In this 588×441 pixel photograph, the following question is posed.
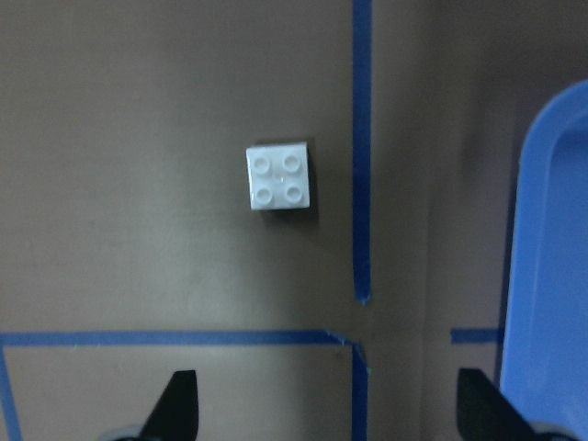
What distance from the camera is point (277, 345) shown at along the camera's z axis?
0.264 m

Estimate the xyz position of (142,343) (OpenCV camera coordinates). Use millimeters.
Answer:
(-99, 79, 270)

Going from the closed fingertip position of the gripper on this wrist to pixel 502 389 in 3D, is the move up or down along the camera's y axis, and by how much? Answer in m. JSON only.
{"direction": "down", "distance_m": 0.043}

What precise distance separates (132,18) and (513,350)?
282 millimetres

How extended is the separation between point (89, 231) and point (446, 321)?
222 mm

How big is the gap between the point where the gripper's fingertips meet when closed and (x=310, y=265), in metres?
0.097

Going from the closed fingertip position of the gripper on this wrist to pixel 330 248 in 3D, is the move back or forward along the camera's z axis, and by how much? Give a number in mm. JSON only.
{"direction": "forward", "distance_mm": 88}

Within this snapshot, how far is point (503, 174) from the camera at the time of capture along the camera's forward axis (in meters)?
0.234

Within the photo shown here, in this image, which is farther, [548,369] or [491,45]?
[548,369]

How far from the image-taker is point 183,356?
270 mm

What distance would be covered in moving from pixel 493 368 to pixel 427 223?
0.100 meters

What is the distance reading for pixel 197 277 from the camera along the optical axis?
25.9 cm

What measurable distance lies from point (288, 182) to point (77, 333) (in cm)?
16.9

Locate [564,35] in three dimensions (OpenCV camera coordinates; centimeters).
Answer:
(13.7, -9.5, 21.8)

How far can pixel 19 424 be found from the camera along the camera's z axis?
0.288 m

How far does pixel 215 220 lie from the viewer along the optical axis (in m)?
0.251

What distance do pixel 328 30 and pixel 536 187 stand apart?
0.449ft

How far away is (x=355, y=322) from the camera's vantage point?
0.257 metres

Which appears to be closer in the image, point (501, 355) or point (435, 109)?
point (435, 109)

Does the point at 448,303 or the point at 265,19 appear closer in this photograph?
the point at 265,19

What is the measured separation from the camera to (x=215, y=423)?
0.916 feet

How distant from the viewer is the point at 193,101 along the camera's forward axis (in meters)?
0.237

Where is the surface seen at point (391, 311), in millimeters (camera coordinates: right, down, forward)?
(56, 55, 254)

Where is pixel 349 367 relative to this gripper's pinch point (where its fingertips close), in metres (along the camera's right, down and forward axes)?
(0.020, 0.033, 0.103)

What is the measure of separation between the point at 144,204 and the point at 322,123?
0.377 feet
